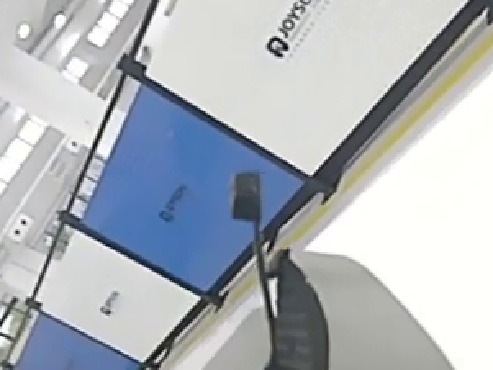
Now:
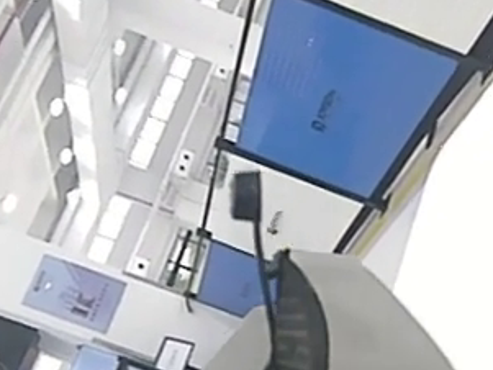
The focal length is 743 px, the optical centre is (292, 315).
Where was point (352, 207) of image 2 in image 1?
[189, 298]
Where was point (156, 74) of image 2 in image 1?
[4, 135]
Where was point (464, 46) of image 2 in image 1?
[309, 169]
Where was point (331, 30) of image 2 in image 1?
[189, 130]
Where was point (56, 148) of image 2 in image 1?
out of view
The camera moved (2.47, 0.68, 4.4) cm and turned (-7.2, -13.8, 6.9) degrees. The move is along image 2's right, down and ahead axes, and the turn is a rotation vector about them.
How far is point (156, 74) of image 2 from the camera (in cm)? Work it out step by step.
Match in image 1: (4, 135)
Lens distortion: small
Without the rotation = (4, 135) rotated by (7.2, 13.8, -6.9) degrees = (165, 73)
Disparity in x = 165 - 156 = 9 px, too small to triangulate
Depth by eye: about 636.0 cm
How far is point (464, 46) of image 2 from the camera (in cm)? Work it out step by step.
Match in image 1: (309, 169)
Lens distortion: small
Without the rotation = (309, 169) rotated by (7.2, 13.8, -6.9) degrees = (471, 50)
Disparity in x = 471 - 464 = 7 px, too small to triangulate
Depth by eye: about 303.3 cm
